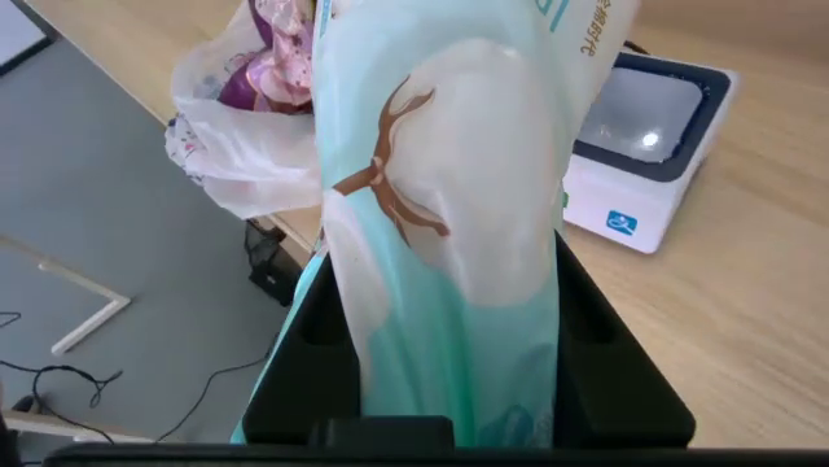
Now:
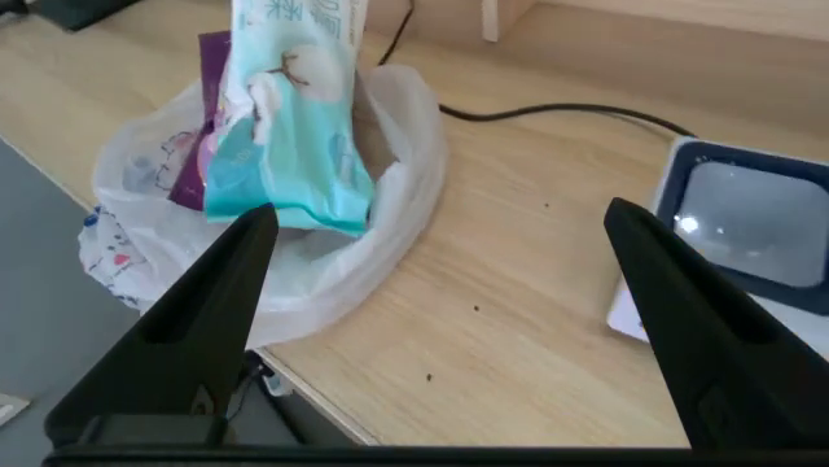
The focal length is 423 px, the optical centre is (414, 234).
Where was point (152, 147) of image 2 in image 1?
[217, 68]
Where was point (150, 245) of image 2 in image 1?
[206, 134]
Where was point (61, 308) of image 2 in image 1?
[172, 230]
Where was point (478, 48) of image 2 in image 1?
out of view
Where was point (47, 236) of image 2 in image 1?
[160, 171]
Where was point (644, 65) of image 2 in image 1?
out of view
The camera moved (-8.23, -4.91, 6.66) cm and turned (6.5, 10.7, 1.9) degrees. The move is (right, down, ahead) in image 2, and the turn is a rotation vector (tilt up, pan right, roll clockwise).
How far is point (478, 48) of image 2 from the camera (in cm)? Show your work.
Match in image 1: out of view, so can't triangulate
Depth ≈ 53.7 cm
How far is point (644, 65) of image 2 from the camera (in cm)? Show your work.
Match in image 1: out of view, so can't triangulate
Depth ≈ 48.7 cm
